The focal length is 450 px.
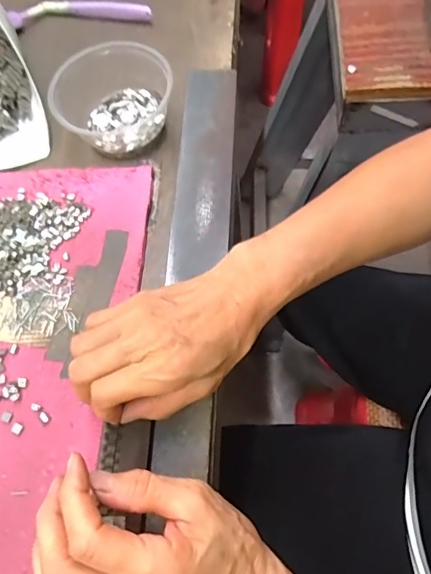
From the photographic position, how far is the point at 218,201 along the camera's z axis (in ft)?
1.259

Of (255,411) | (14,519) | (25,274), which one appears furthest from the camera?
(255,411)

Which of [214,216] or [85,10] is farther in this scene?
[85,10]

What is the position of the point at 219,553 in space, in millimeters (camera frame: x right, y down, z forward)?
(2, 140, 235)

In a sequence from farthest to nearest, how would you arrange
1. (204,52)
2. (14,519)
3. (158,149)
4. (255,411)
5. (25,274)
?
(255,411) > (204,52) > (158,149) > (25,274) > (14,519)

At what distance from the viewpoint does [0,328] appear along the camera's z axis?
0.348 metres

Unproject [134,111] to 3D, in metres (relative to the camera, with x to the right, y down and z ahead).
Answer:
(-0.077, -0.167, 0.427)

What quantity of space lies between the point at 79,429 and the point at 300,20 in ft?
3.887

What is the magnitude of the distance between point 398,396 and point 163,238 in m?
0.357

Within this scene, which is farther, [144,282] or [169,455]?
[144,282]

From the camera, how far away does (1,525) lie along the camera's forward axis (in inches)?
11.57

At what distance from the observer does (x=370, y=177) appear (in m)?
0.313

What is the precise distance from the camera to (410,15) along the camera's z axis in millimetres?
504

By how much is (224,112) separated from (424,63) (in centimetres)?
23.5

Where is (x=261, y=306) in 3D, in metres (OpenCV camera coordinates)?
(0.029, 0.012, 0.285)

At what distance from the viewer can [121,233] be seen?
0.374m

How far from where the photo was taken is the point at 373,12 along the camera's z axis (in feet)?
1.687

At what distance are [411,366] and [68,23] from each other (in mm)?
556

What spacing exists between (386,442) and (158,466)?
0.313m

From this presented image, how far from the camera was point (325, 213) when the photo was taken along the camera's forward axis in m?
0.308

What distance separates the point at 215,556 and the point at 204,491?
0.033 metres

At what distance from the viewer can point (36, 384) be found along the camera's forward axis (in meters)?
0.329

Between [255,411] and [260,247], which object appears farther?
[255,411]
